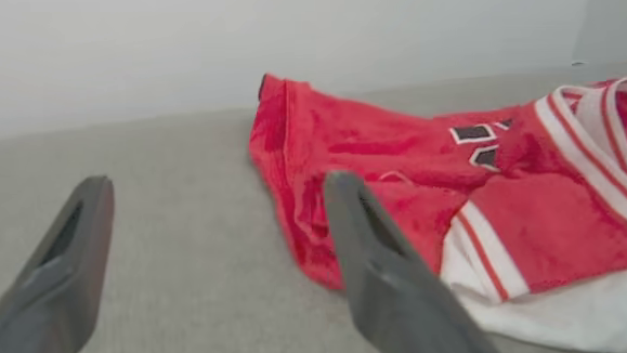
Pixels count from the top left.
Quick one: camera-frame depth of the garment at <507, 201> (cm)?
The garment at <507, 201> sits 30.7 cm from the camera.
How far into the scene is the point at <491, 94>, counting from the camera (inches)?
Relative to the camera, the point at <491, 94> sits at a depth of 19.4 in.
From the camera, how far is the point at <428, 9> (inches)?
Looking through the camera, the point at <428, 9> is about 26.6 in away.
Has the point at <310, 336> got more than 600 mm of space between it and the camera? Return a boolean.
false
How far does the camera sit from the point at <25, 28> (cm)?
The z-distance from the camera to the point at <25, 28> is 48.4 cm.
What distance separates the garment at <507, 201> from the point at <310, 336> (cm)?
The direct distance between the garment at <507, 201> and the point at <310, 336> works out to 12.6 cm.
